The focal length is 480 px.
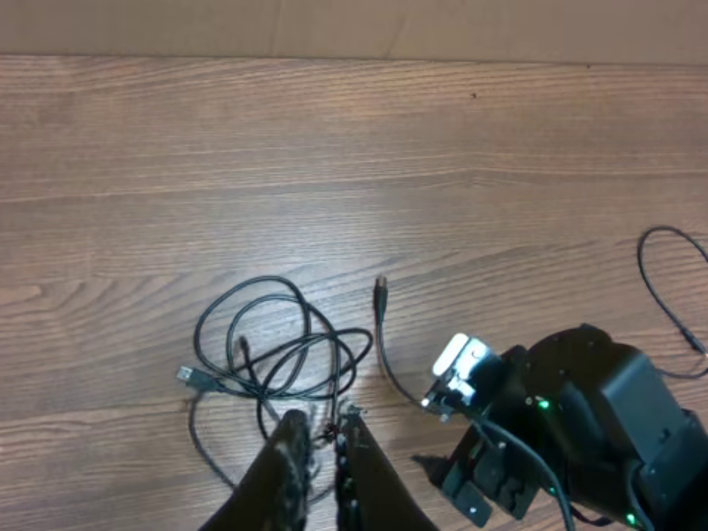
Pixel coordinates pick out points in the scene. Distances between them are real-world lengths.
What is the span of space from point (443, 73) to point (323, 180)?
8.92 inches

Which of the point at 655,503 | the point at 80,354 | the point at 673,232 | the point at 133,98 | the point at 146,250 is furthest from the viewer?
the point at 673,232

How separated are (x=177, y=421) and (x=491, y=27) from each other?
22.32 inches

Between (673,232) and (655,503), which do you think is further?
(673,232)

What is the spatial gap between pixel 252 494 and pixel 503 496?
363 mm

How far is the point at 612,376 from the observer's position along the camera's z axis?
25.6 centimetres

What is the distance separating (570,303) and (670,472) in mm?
346

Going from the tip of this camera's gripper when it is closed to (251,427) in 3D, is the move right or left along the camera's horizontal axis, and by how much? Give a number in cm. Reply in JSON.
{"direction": "left", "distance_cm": 9.6}

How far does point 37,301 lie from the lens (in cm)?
44.3

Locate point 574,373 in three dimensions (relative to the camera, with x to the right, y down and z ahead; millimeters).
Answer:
(121, 60, 270)

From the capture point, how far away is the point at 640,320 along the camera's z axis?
611 mm

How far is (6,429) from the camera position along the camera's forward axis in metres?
0.41

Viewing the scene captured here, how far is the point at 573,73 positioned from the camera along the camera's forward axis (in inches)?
26.72

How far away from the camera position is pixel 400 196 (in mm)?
567

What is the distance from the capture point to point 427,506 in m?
0.49

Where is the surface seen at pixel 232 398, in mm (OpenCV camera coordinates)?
(-121, 132, 468)

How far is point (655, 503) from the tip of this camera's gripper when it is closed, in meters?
0.25

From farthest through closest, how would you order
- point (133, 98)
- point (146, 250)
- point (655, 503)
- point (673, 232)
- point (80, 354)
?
1. point (673, 232)
2. point (133, 98)
3. point (146, 250)
4. point (80, 354)
5. point (655, 503)

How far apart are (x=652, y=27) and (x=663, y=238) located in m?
0.27

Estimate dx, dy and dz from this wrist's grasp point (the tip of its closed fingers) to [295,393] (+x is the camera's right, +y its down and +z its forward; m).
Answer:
(-0.054, 0.096, 0.389)

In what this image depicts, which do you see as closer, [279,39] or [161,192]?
[161,192]

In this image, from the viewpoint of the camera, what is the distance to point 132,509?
424 mm

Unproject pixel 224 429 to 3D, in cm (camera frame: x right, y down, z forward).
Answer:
(-12.6, 16.0, 46.0)

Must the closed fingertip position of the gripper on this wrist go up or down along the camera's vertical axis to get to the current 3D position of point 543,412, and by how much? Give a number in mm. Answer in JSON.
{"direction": "down", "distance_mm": 53}

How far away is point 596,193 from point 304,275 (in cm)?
40.4

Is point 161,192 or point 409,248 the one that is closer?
point 161,192

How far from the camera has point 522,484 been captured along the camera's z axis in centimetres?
37.2
